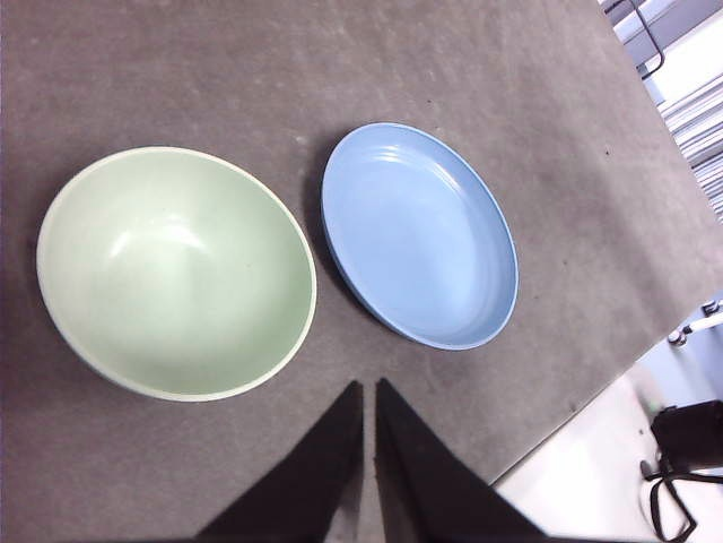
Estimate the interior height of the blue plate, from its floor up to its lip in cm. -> 2
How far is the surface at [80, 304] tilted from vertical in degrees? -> 37
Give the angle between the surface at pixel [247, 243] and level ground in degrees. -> 48
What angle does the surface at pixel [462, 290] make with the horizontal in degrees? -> 7
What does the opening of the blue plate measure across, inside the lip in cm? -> 19
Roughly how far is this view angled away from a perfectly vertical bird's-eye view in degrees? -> 41
